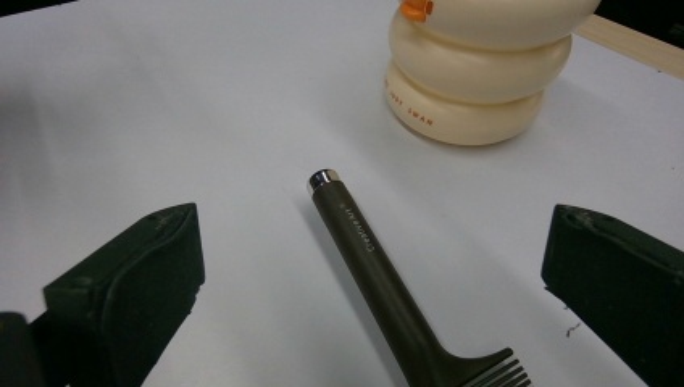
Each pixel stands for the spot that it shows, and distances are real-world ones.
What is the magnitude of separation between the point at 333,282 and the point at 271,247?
38mm

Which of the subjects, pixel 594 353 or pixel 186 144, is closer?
pixel 594 353

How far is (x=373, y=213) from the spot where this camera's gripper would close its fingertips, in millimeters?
82

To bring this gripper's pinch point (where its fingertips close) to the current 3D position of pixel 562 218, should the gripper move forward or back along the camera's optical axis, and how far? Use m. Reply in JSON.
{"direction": "back", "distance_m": 0.033}

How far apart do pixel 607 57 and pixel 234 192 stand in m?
0.312

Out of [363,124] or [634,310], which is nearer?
[634,310]

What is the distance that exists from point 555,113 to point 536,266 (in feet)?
0.419

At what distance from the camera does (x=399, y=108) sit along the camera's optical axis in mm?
222

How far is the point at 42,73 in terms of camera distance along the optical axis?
0.283 meters

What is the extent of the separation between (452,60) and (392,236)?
95mm

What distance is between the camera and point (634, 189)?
200 millimetres

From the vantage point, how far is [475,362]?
13.8 cm

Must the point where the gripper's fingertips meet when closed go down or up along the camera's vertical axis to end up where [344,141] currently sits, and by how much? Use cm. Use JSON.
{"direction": "up", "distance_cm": 4.0}

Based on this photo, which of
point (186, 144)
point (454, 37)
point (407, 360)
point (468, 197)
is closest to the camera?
point (407, 360)

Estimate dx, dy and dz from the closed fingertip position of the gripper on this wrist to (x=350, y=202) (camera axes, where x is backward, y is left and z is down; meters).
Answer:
(-0.062, 0.004, -0.002)

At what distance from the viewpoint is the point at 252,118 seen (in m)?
0.245

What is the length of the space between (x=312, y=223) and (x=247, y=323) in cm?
6.0

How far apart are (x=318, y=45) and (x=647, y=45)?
1.027 ft

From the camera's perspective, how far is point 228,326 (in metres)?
0.157

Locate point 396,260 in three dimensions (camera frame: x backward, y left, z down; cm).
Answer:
(-17.6, -2.7, 3.4)

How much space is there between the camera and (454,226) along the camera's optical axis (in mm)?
187

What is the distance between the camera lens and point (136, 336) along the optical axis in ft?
0.195

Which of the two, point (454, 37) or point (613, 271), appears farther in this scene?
point (454, 37)

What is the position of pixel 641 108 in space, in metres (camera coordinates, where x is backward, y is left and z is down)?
(-0.244, -0.210, -0.059)

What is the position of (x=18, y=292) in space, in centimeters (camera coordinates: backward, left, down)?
(-16.9, 15.6, 4.8)

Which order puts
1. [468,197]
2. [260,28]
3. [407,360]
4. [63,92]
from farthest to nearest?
[260,28], [63,92], [468,197], [407,360]

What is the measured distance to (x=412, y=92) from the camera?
0.210 meters
